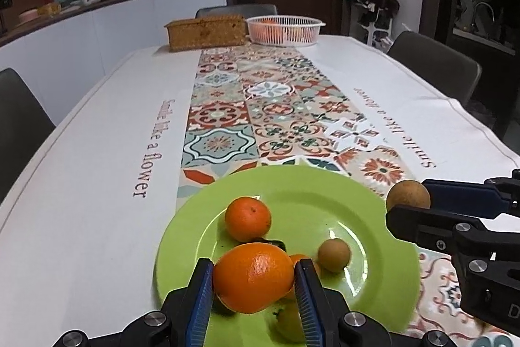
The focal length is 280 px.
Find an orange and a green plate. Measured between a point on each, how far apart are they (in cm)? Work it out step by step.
Orange: at (253, 275), depth ≈ 10.1 cm
Green plate: at (315, 204), depth ≈ 27.8 cm
Difference across the image ≈ 6.4 cm
Depth difference = 27.8 - 10.1 = 17.7 cm
Total distance = √(difference across the image² + depth difference²) = √(6.4² + 17.7²) = 18.8 cm
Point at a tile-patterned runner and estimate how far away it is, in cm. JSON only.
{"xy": [263, 106], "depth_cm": 46.2}
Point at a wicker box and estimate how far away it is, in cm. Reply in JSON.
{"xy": [225, 29], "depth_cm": 79.0}
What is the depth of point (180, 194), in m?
0.306
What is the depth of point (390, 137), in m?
0.389
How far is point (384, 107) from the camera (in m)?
0.467
